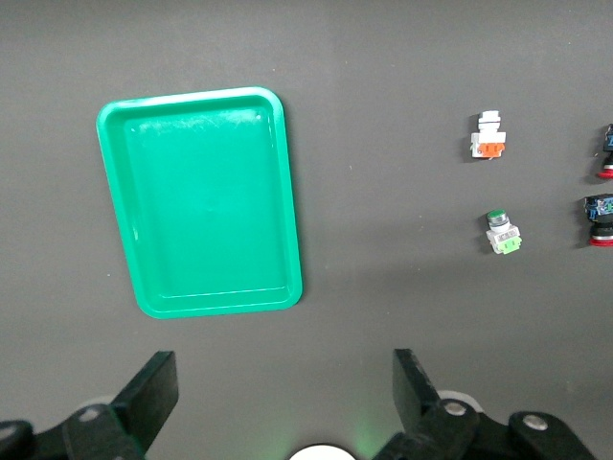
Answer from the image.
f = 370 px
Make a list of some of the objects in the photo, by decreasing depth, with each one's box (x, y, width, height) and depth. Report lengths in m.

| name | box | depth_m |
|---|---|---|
| green plastic tray | [97, 87, 205, 231] | 0.561 |
| white green connector | [487, 209, 35, 45] | 0.548 |
| white orange connector | [471, 110, 35, 49] | 0.515 |

